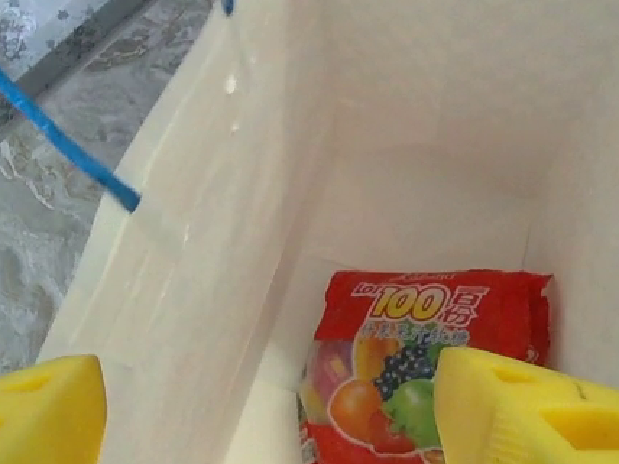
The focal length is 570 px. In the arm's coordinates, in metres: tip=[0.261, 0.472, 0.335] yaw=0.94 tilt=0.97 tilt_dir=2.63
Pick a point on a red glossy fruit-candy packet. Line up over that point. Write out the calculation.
Red glossy fruit-candy packet: at (369, 435)
Where the gripper would land: (354, 453)
Offset right in the picture: about 0.009 m
Offset up in the picture: about 0.008 m
Picture right, in the arm's axes = (cos(yaw), sin(yaw)) = (cos(0.94), sin(0.94)) = (0.590, 0.808)
Picture up, in the arm's axes = (-sin(yaw), cos(yaw)) = (-0.808, 0.590)
Move = offset right * picture right + offset up * picture up = 0.009 * (0.590, 0.808) + 0.008 * (-0.808, 0.590) = (-0.001, 0.012) m
Target = tip + move = (0.261, 0.472) + (-0.001, 0.012) = (0.260, 0.484) m
Distance to move = sqrt((-0.001)^2 + 0.012^2) = 0.012 m
Lined up already (within 0.02 m)? 0.012 < 0.02, so yes
